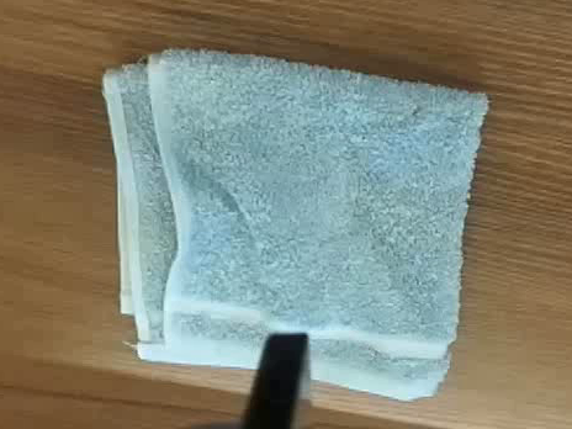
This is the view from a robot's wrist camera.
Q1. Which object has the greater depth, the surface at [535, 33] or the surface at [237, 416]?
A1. The surface at [237, 416], by depth.

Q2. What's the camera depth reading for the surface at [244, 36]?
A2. It's about 442 mm away.

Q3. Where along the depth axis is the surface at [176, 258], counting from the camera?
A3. Close to 486 mm.

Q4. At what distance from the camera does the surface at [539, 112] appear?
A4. Estimated at 432 mm.

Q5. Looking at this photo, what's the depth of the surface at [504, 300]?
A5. Its depth is about 479 mm.

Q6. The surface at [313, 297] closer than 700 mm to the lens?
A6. yep

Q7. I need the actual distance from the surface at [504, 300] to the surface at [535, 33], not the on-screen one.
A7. Somewhere around 145 mm.

